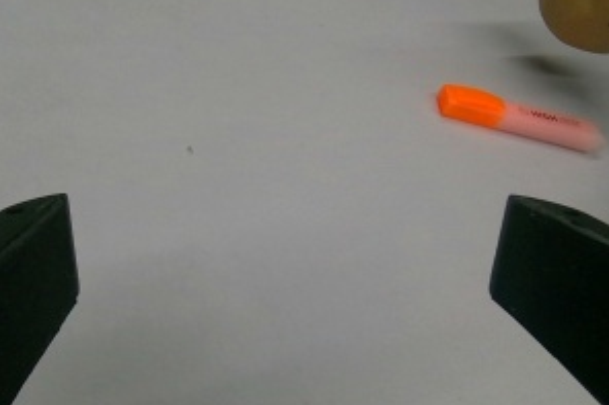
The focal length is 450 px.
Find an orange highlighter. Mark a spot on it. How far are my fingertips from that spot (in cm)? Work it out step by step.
Where the fingertips would meet: at (295, 215), depth: about 11.2 cm
Orange highlighter: at (468, 103), depth: about 30.0 cm
Forward = object depth - fingertip depth = 30.0 - 11.2 = 18.8 cm
Right of the fingertips: about 13.4 cm
Down from the fingertips: about -7.2 cm
Total distance = sqrt(forward^2 + right^2 + down^2) = sqrt(18.8^2 + 13.4^2 + (-7.2)^2) = 24.2 cm
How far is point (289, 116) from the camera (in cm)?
27.1
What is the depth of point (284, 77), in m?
0.29
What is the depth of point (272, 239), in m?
0.21
